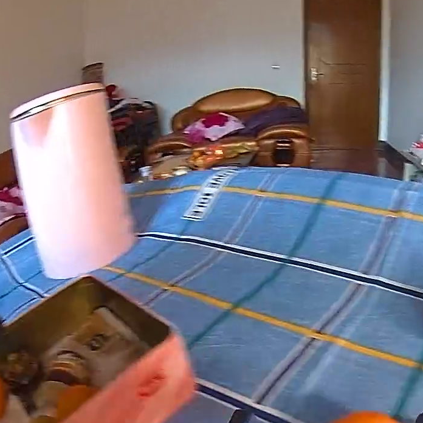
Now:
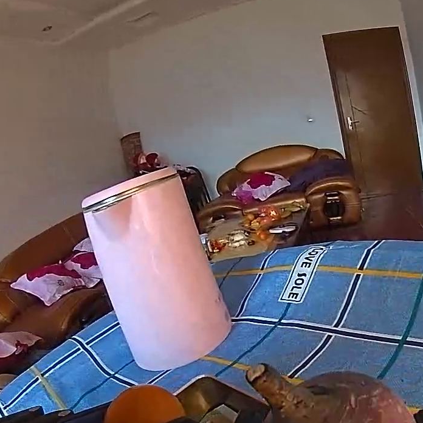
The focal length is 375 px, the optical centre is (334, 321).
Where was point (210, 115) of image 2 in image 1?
[175, 51]
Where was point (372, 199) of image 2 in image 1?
[325, 152]
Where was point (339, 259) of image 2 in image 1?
[245, 181]
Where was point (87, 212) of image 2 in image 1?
[14, 122]
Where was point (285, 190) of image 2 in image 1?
[238, 133]
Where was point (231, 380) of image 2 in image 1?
[120, 286]
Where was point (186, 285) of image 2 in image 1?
[93, 195]
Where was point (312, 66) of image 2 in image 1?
[286, 14]
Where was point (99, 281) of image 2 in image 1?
hidden
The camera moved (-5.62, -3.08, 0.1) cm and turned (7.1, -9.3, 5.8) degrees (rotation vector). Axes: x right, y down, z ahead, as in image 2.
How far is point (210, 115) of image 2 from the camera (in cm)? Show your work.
In image 1: (175, 51)
Lens distortion: too large to triangulate
Depth ≈ 364.2 cm
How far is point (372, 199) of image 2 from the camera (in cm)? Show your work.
In image 1: (325, 152)
Lens distortion: too large to triangulate
Depth ≈ 422.5 cm
